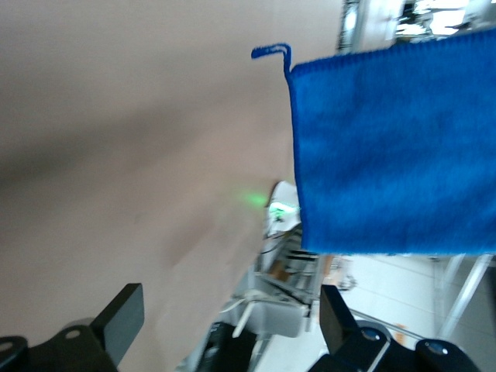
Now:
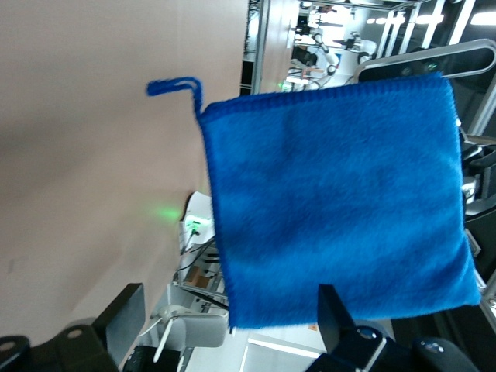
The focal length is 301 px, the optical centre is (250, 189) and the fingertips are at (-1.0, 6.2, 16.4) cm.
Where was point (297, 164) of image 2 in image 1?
[365, 113]
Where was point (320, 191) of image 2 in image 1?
[384, 135]
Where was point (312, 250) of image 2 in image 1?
[376, 187]
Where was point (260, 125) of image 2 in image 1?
[334, 81]
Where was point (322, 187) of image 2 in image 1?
[386, 131]
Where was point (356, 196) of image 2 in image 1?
[417, 139]
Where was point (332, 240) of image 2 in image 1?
[394, 179]
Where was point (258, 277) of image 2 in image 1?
[328, 209]
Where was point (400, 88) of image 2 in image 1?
[461, 42]
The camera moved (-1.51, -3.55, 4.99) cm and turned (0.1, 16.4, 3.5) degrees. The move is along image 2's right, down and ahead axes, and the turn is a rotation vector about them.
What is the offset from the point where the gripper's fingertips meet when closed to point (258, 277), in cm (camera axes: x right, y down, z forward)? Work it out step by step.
In image 1: (328, 209)
Lens distortion: small
Without the rotation = (328, 209) rotated by (-0.1, -16.4, -3.5) degrees = (241, 207)
Parallax in y = 207 - 277 = -70 px
Pixels from centre = 207 - 189 = 18 px
Depth = (focal length × move down - pixels from centre × move ahead) / parallax = (301 × (-3.55) - 18 × 4.99) / (-70) = (-1068.55 - 89.82) / (-70) = -1158.37 / (-70) = 16.5 cm
Right of the camera = (x - centre x) × depth / focal length = (258 - 250) × 16.5 / 301 = 0.4 cm
Down from the camera = (y - centre y) × depth / focal length = (277 - 189) × 16.5 / 301 = 4.8 cm
From the fingertips = (right, down, depth) - fingertips = (0.4, 4.8, 16.5) - (-1.0, 6.2, 16.4) = (1.4, -1.4, 0.1) cm
Would closing now pinch that exact spot? maybe
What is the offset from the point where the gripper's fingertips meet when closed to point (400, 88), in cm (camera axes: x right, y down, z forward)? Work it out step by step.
In image 1: (461, 42)
Lens distortion: small
Without the rotation = (461, 42) rotated by (-0.1, -16.4, -3.5) degrees = (344, 54)
Parallax in x = 344 - 400 = -56 px
Pixels from centre = 344 - 250 = 94 px
Depth = (focal length × move right - pixels from centre × move ahead) / parallax = (301 × (-1.51) - 94 × 4.99) / (-56) = (-454.51 - 469.06) / (-56) = -923.57 / (-56) = 16.5 cm
Right of the camera = (x - centre x) × depth / focal length = (400 - 250) × 16.5 / 301 = 8.2 cm
Down from the camera = (y - centre y) × depth / focal length = (88 - 189) × 16.5 / 301 = -5.5 cm
From the fingertips = (right, down, depth) - fingertips = (8.2, -5.5, 16.5) - (-1.0, 6.2, 16.4) = (9.2, -11.7, 0.1) cm
Would closing now pinch that exact spot? no
